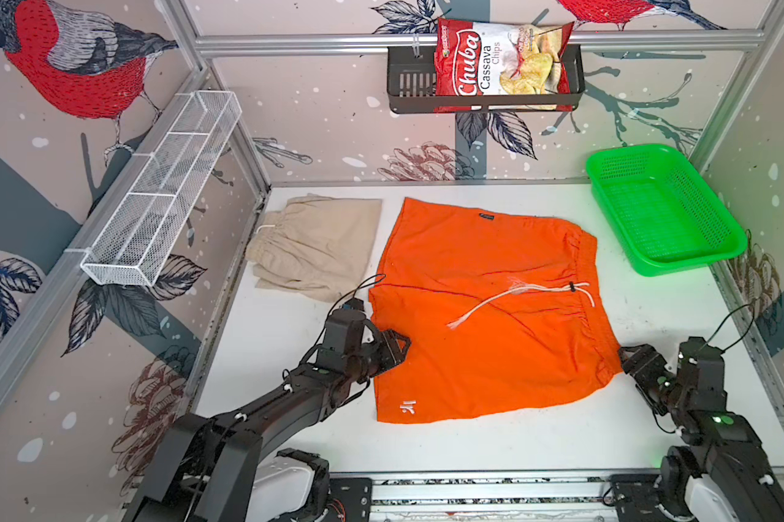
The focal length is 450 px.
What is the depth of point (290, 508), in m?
0.609
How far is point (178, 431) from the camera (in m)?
0.448
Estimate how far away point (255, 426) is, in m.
0.480
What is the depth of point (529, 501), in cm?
76.1
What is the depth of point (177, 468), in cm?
43.2
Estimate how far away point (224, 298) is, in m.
1.066
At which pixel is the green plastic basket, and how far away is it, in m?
(646, 195), 1.210 m
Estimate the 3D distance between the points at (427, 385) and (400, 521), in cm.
22.8
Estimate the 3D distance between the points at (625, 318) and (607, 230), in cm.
24.9
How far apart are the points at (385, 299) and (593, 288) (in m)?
0.462
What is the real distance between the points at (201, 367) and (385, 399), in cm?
42.4
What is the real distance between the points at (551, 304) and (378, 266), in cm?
41.0
